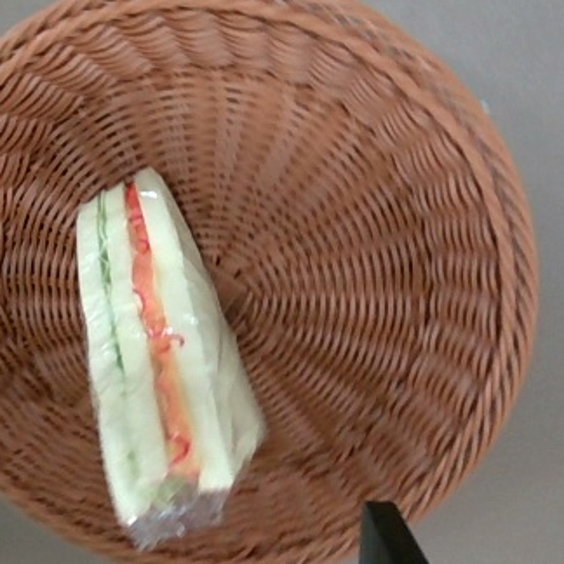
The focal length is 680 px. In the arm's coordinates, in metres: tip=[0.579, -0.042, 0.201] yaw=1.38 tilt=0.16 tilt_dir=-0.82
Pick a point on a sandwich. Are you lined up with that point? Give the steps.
Sandwich: pixel (159, 364)
Going straight down, the gripper lands at: (212, 339)
Gap right in the image ≈ -0.020 m
Gap up in the image ≈ -0.008 m
Image right, in the arm's axes = (cos(yaw), sin(yaw)) = (cos(1.38), sin(1.38)) = (0.190, 0.982)
Image up, in the arm's axes = (-sin(yaw), cos(yaw)) = (-0.982, 0.190)
Move = gap right × image right + gap up × image up = -0.020 × (0.190, 0.982) + (-0.008) × (-0.982, 0.190) = (0.004, -0.021) m
Goal = tip + move = (0.579, -0.042) + (0.004, -0.021) = (0.583, -0.063) m
Length of the move = √(0.004² + (-0.021)²) = 0.021 m
Lined up (within 0.02 m)? 0.021 ≥ 0.02, so no
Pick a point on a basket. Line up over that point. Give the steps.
Basket: pixel (387, 216)
Going straight down, the gripper lands at: (212, 339)
Gap right in the image ≈ 0.079 m
Gap up in the image ≈ 0.039 m
Image right, in the arm's axes = (cos(yaw), sin(yaw)) = (cos(1.38), sin(1.38)) = (0.190, 0.982)
Image up, in the arm's axes = (-sin(yaw), cos(yaw)) = (-0.982, 0.190)
Move = gap right × image right + gap up × image up = 0.079 × (0.190, 0.982) + 0.039 × (-0.982, 0.190) = (-0.023, 0.085) m
Goal = tip + move = (0.579, -0.042) + (-0.023, 0.085) = (0.556, 0.043) m
Length of the move = √((-0.023)² + 0.085²) = 0.088 m
Already lined up (within 0.02 m)? 0.088 ≥ 0.02, so no
